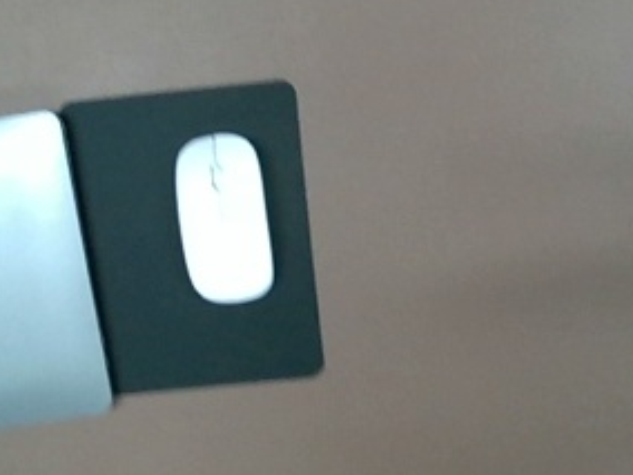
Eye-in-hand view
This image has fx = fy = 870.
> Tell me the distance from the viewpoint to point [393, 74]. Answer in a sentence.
It's roughly 0.584 m from the lens.
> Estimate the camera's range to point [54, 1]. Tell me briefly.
Estimated at 0.584 m.
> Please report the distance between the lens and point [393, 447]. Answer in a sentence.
Point [393, 447] sits about 0.623 m away.
